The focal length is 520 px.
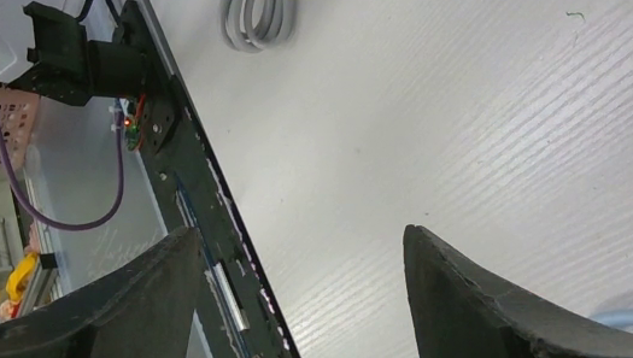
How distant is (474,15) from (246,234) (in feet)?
0.902

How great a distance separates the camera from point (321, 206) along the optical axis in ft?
1.303

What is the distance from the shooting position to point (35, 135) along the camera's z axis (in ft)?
3.163

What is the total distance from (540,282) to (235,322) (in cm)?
29.5

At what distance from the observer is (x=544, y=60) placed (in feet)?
0.885

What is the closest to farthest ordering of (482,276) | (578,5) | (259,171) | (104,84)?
(482,276) < (578,5) < (259,171) < (104,84)

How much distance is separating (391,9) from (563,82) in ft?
0.414

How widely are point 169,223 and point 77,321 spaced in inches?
19.98

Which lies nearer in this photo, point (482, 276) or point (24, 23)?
point (482, 276)

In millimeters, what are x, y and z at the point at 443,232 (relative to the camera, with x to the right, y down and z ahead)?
(76, 32, 318)

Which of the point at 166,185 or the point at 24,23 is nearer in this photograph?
the point at 24,23

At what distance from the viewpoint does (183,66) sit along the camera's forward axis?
548 mm

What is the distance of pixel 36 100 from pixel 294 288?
74.4 centimetres

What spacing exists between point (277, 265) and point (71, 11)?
610 millimetres

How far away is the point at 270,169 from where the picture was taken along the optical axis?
0.442 metres

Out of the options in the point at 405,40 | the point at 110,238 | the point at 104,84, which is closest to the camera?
the point at 405,40

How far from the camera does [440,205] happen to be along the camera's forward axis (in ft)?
1.044

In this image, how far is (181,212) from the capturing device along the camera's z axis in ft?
1.790

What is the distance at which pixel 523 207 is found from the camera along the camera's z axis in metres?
0.280

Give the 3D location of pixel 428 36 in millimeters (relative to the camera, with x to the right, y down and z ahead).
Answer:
(69, -87, 321)

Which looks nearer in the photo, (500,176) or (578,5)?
(578,5)

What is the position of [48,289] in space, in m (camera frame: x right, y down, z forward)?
(-0.476, 0.197, 0.913)

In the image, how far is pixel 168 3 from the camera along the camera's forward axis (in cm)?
57.1
